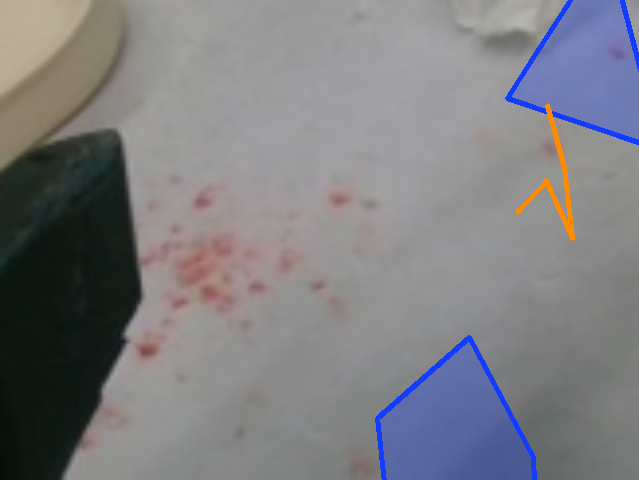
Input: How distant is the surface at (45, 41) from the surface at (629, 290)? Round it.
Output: 17 cm
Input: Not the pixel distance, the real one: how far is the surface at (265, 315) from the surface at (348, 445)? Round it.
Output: 3 cm
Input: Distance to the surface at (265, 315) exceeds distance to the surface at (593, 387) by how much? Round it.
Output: 3 cm
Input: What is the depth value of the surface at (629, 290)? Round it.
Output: 14 cm
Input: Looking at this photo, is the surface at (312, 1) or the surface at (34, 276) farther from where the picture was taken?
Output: The surface at (312, 1)
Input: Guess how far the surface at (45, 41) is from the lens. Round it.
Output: 22 cm
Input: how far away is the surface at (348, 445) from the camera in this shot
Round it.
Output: 14 cm
